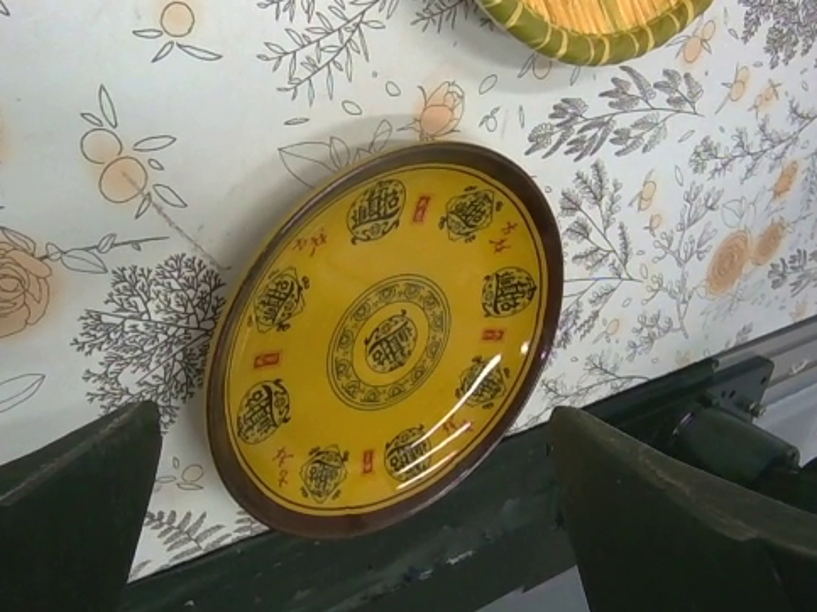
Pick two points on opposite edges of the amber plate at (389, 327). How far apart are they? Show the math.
True size ≈ 14.6 cm
Opposite edges: (249, 512), (518, 169)
Apparent size = √((518 − 249)² + (512 − 169)²) = 436 px
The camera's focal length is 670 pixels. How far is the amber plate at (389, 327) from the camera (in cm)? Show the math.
Distance from the camera = focal length × true size ÷ apparent size = 670 × 14.6 ÷ 436 = 22.4 cm
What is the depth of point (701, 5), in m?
0.23
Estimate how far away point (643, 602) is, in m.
0.10
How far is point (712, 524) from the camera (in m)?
0.08
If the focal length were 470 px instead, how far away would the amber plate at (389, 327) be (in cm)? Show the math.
Distance from the camera = focal length × true size ÷ apparent size = 470 × 14.6 ÷ 436 = 15.7 cm
